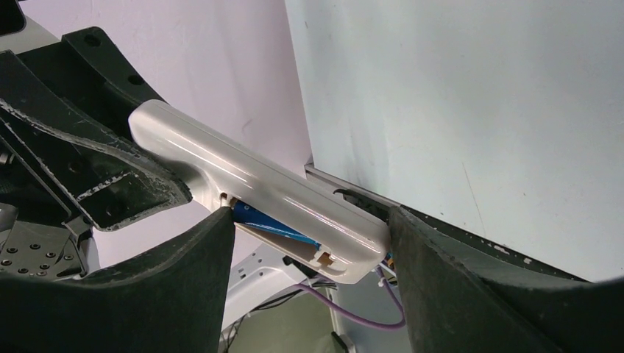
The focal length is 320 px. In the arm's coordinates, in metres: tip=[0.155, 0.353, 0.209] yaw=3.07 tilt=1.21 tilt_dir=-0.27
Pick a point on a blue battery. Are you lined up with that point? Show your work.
Blue battery: at (250, 217)
Spot straight below the gripper: (313, 214)
Gap right in the picture ~ -0.003 m
Gap up in the picture ~ 0.005 m
Picture right, in the arm's axes = (cos(yaw), sin(yaw)) = (cos(3.07), sin(3.07)) = (-0.997, 0.072)
Picture up, in the arm's axes = (-sin(yaw), cos(yaw)) = (-0.072, -0.997)
Move = gap right * picture right + gap up * picture up = -0.003 * (-0.997, 0.072) + 0.005 * (-0.072, -0.997) = (0.003, -0.005) m
Target = tip + move = (0.155, 0.353) + (0.003, -0.005) = (0.158, 0.348) m
Length of the move = sqrt(0.003**2 + (-0.005)**2) = 0.006 m
Lined up (within 0.02 m)? 0.006 < 0.02, so yes
